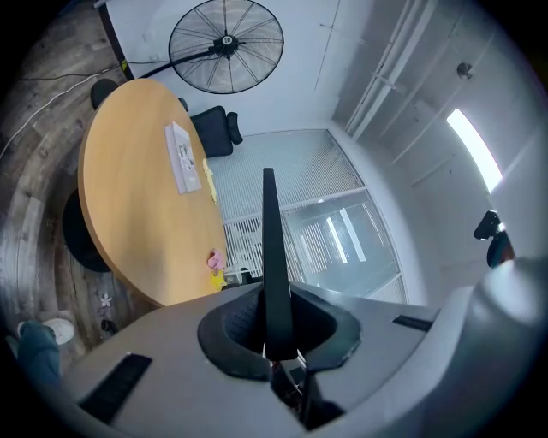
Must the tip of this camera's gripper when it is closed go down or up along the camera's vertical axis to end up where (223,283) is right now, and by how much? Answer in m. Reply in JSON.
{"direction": "down", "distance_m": 0.209}

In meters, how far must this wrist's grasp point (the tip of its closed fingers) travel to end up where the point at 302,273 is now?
1.05

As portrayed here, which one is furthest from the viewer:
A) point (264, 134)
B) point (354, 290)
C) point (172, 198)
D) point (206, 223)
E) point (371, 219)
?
point (264, 134)

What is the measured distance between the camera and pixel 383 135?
1.44 metres

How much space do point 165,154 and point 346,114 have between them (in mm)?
2513

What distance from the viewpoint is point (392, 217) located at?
3.622ft

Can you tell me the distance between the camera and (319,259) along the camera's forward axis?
1.07 meters

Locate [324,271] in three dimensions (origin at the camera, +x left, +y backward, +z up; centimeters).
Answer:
(-42.9, -103.6, -46.4)

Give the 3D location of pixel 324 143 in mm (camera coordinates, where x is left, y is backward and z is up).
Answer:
(-627, -1422, 942)

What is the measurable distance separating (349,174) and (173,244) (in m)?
1.57

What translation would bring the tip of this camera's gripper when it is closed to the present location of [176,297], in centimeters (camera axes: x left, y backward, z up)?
(22.6, -11.0, -12.3)

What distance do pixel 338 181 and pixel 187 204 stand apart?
133.5 centimetres

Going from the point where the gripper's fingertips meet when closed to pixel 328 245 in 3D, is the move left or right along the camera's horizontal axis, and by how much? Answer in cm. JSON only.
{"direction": "right", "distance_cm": 47.3}

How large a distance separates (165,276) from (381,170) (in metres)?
2.00

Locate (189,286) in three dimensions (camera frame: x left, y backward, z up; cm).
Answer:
(22.3, -28.0, -17.8)

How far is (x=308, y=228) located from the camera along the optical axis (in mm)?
1153

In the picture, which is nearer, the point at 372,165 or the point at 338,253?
the point at 338,253

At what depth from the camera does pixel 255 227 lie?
1.16 m

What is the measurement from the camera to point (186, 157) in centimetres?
41.5

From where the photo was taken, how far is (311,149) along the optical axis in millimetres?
1398

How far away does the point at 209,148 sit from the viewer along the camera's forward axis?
1.15 metres

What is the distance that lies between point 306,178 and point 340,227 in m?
0.59

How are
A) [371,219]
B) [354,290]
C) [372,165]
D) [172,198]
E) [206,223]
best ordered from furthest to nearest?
[372,165], [371,219], [354,290], [206,223], [172,198]

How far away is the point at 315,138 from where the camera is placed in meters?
1.46

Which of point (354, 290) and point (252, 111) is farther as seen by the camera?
point (252, 111)

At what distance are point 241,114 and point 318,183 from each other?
123.7cm

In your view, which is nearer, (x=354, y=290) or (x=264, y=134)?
(x=354, y=290)
